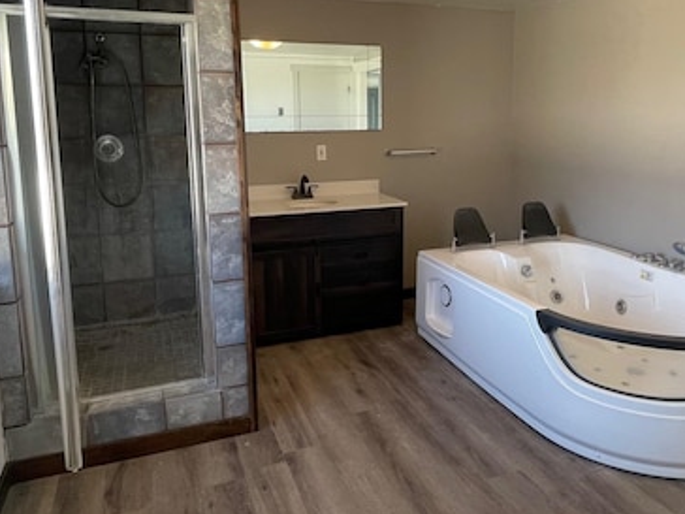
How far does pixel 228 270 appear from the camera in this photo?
2492 millimetres

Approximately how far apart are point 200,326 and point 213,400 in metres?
0.33

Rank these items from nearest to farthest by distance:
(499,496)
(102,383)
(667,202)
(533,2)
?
(499,496) < (102,383) < (667,202) < (533,2)

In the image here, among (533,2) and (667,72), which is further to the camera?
(533,2)

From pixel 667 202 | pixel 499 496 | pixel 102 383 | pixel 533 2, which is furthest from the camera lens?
pixel 533 2

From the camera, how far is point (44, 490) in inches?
92.6

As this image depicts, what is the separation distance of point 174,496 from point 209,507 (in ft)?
0.55

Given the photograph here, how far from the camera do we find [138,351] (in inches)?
112

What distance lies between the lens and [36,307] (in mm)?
2327

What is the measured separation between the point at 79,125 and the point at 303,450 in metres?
2.16

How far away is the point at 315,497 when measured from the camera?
2.24m

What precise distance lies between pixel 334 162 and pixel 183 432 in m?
2.09

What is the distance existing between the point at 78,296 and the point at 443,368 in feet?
6.68

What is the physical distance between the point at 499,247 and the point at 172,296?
2.04m

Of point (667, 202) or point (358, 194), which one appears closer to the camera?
point (667, 202)

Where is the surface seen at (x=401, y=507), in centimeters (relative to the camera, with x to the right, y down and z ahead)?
(22, 90, 216)

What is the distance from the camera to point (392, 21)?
3830 mm

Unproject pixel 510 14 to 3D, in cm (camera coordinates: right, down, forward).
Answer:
(132, -190, 410)

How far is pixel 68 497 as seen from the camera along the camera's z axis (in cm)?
230

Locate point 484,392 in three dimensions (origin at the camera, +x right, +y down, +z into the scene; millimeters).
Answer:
(742, 685, 2963)

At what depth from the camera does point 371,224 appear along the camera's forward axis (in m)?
3.62

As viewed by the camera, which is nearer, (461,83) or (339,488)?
(339,488)

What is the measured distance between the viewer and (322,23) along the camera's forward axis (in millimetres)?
3684
